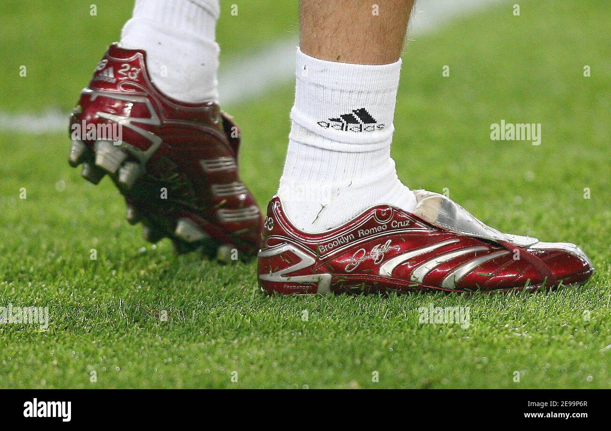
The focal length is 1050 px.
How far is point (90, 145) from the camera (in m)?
0.924
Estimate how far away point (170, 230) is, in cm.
103.8
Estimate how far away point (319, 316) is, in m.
0.865
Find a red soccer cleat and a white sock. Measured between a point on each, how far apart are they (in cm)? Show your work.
Red soccer cleat: pixel (412, 254), depth ~ 90.3 cm
White sock: pixel (338, 150), depth ~ 89.2 cm
Offset across the image ~ 10.9 cm
Depth offset = 90.3 - 89.2 = 1.1 cm
Distance = sqrt(offset across the image**2 + depth offset**2) = sqrt(10.9**2 + 1.1**2) = 11.0 cm
